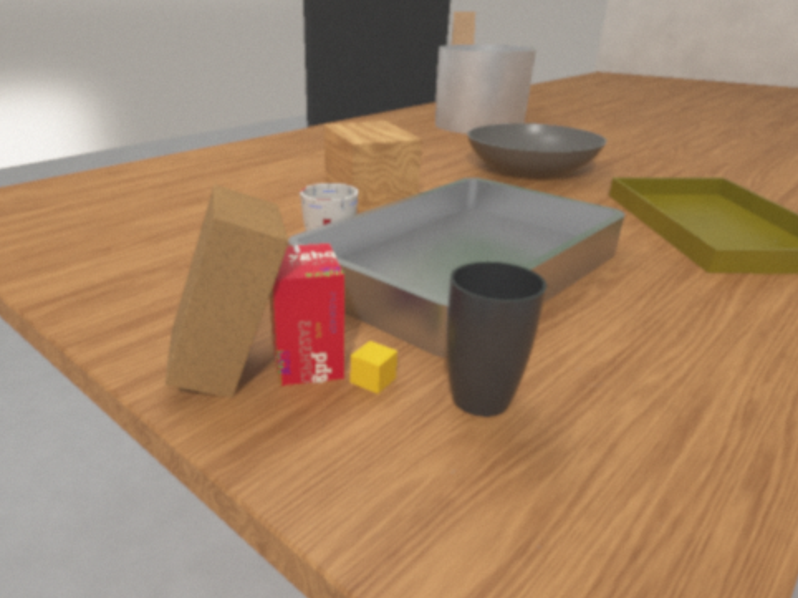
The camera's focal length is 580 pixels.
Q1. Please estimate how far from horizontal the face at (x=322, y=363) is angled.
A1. 90 degrees

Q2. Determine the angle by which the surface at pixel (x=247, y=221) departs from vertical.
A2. 69 degrees

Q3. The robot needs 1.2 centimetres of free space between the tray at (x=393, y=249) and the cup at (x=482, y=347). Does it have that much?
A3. yes

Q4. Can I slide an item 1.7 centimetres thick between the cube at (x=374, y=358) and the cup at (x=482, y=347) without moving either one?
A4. yes

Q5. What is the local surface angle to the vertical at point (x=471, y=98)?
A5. 1 degree

